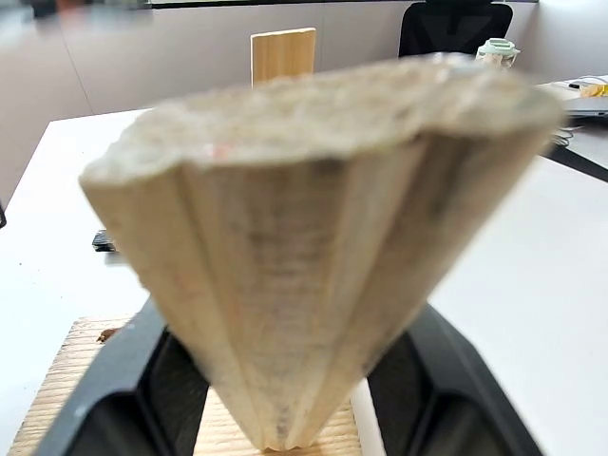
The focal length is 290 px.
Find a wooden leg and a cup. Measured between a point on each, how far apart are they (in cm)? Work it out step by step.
Wooden leg: at (304, 247), depth ≈ 4.5 cm
Cup: at (501, 49), depth ≈ 68.1 cm
Difference in the image plane ≈ 67.3 cm
Depth difference = 68.1 - 4.5 = 63.6 cm
Total distance = √(difference in the image plane² + depth difference²) = √(67.3² + 63.6²) = 92.6 cm
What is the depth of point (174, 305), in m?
0.06
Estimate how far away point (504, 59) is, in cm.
68.6
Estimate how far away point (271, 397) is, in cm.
7.3
